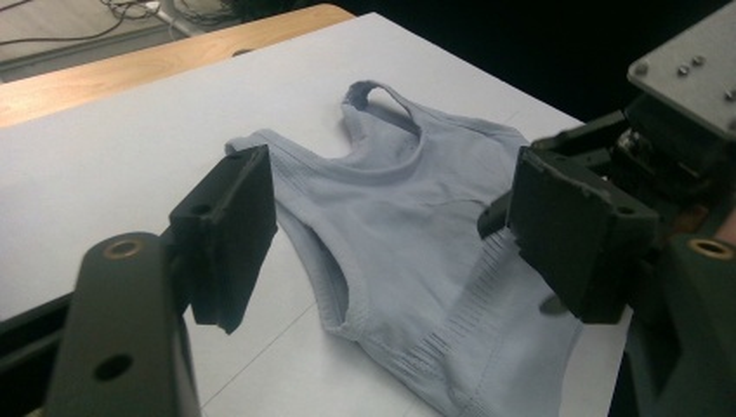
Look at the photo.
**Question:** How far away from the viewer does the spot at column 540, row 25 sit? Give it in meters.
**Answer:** 0.994 m

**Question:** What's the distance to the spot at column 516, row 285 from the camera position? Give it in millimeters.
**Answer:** 307 mm

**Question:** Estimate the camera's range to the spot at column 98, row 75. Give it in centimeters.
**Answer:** 41.8 cm

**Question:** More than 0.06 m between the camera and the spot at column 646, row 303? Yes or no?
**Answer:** yes

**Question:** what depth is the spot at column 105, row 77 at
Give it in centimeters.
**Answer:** 41.9 cm

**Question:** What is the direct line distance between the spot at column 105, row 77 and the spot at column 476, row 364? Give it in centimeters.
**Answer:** 47.7 cm

